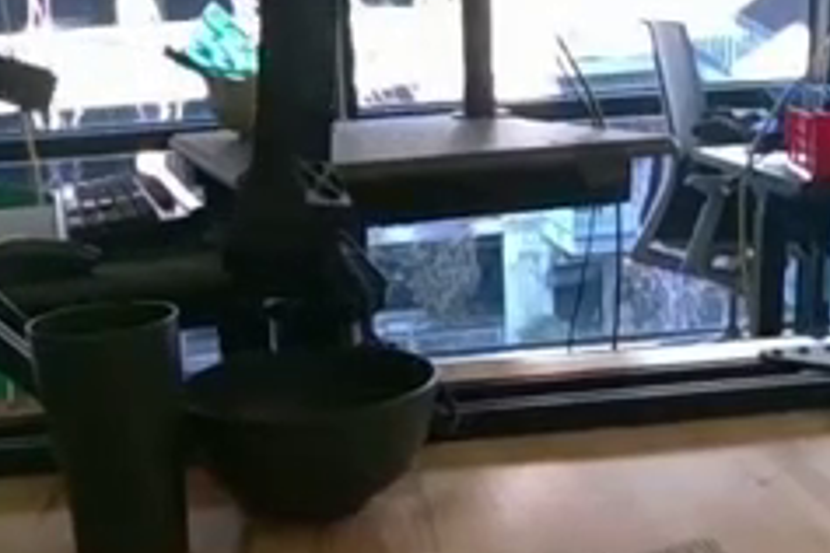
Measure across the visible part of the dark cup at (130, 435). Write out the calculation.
True span ≈ 6.7 cm
Edge pixels: (55, 444), (187, 430)
Apparent span = sqrt((187 - 55)^2 + (444 - 430)^2) = 133 px
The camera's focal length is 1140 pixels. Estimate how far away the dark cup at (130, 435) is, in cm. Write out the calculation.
Distance from the camera = focal length * true span / apparent span = 1140 * 6.7 / 133 = 57.4 cm
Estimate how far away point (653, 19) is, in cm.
318.2
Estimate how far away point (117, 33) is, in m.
3.31
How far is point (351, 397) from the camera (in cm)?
74.3
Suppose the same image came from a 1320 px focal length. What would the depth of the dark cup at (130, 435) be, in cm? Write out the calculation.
Distance from the camera = focal length * true span / apparent span = 1320 * 6.7 / 133 = 66.5 cm
